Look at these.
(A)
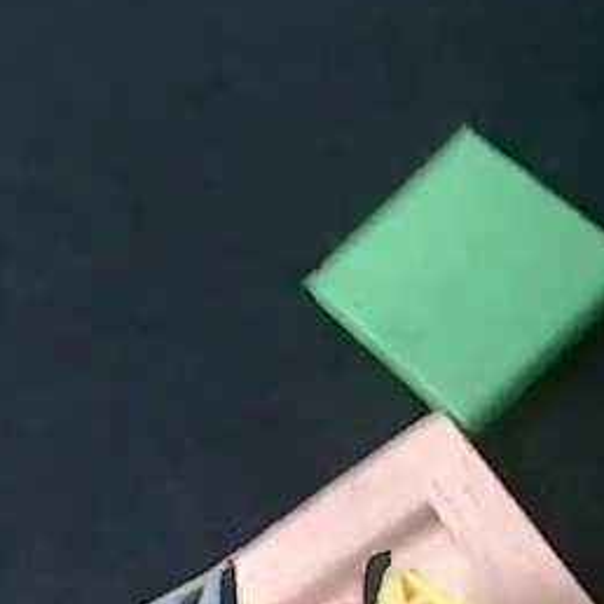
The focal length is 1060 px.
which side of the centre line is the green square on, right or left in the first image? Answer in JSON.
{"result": "right"}
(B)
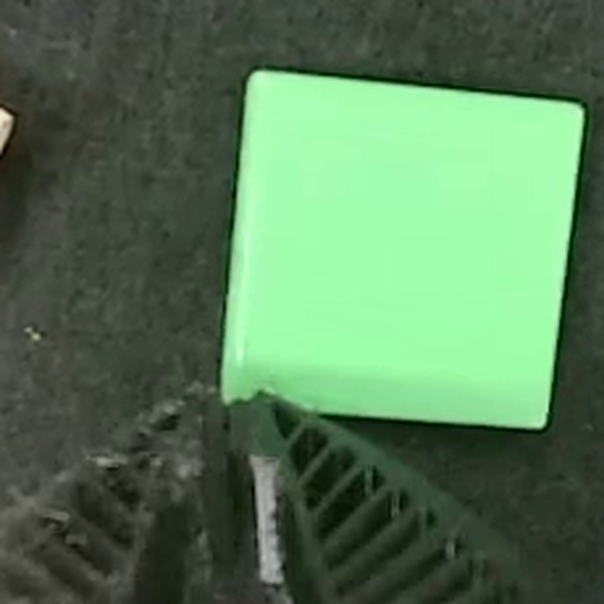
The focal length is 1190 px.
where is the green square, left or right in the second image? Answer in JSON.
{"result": "right"}
